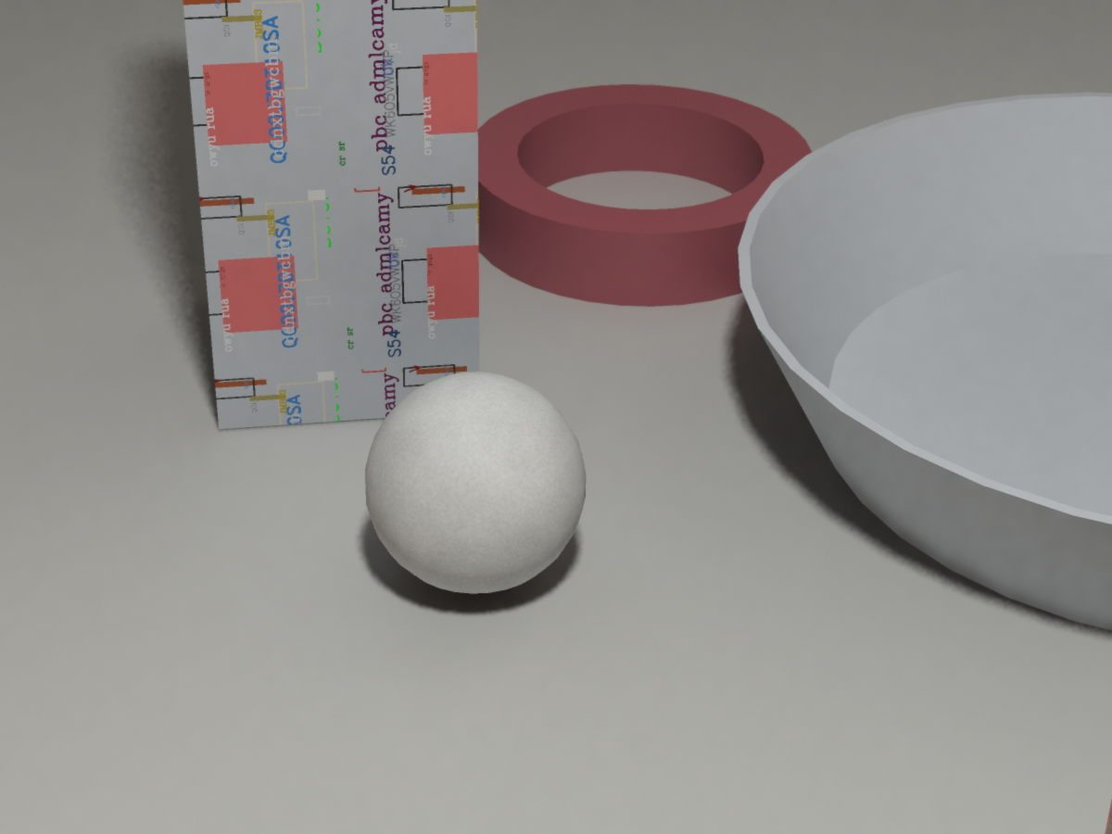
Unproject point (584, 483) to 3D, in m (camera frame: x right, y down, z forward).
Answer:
(0.007, 0.015, 0.502)

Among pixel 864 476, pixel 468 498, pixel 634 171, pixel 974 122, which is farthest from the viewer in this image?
pixel 634 171

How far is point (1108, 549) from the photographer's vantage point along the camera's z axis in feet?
1.549

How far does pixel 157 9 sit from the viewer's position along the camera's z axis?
82.4cm

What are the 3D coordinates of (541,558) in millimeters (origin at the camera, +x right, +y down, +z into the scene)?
(-3, 32, 495)

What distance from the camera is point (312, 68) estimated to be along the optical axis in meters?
0.522

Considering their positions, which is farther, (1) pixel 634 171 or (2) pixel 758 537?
(1) pixel 634 171

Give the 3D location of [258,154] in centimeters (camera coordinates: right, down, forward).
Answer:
(-7.3, -6.5, 53.2)

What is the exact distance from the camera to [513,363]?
1.982 ft

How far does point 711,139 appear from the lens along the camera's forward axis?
0.694 metres

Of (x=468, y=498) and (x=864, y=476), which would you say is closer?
(x=468, y=498)

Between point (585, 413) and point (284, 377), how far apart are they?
0.266ft

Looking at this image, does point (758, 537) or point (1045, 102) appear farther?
point (1045, 102)

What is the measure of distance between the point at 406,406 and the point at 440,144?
7.8cm

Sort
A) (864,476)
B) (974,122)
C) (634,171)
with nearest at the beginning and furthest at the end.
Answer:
(864,476) < (974,122) < (634,171)

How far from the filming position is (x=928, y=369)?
596mm

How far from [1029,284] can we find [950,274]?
0.023 meters

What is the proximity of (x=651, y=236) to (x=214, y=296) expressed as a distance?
0.136 meters

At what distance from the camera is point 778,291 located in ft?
1.893

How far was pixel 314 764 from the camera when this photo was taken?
0.462 m

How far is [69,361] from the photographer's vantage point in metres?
0.602

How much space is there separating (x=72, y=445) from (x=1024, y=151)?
29.5 centimetres

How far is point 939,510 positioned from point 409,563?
123mm
